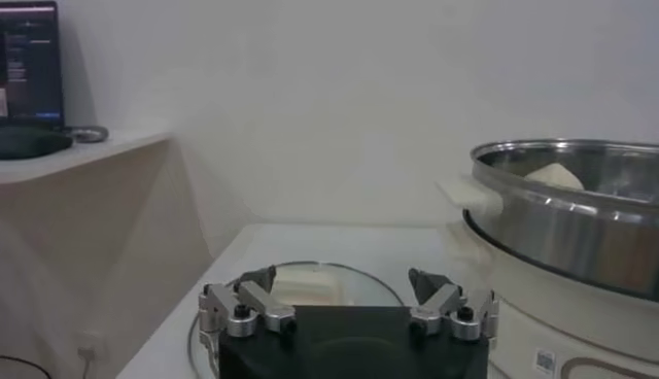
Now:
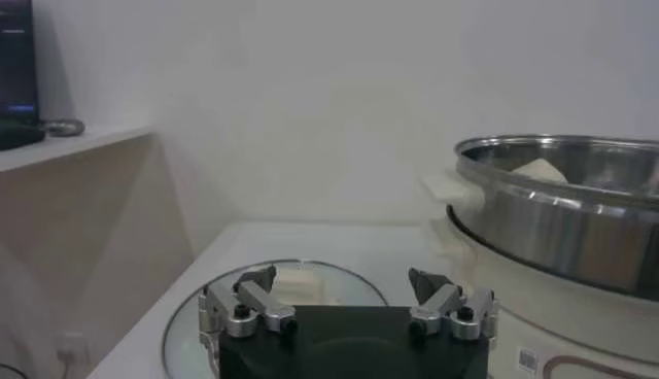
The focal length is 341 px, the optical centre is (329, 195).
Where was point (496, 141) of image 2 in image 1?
[512, 146]
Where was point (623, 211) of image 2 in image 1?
[640, 218]
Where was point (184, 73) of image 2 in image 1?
[202, 79]
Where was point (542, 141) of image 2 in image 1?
[557, 145]
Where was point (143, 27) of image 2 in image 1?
[163, 35]
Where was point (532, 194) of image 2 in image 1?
[548, 200]
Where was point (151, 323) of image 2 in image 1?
[176, 323]
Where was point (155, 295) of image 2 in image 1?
[173, 295]
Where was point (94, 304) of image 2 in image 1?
[114, 303]
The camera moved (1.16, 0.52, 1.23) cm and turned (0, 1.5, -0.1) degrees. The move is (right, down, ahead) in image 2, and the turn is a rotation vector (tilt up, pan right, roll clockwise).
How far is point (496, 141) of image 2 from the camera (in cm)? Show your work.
Match in image 1: (512, 146)
Lens distortion: small
With the camera's turn undone = (512, 146) rotated by (0, -1.5, 0.1) degrees = (501, 147)
Parallax in y = 147 - 141 = 6 px, too small to triangulate
Depth by eye ~ 43.7 cm
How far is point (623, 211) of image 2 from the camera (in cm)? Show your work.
Match in image 1: (640, 218)
Lens distortion: small
With the camera's turn undone = (640, 218) rotated by (0, -1.5, 0.1) degrees = (624, 218)
Parallax in y = 218 - 211 = 7 px, too small to triangulate
Depth by eye ~ 22.9 cm
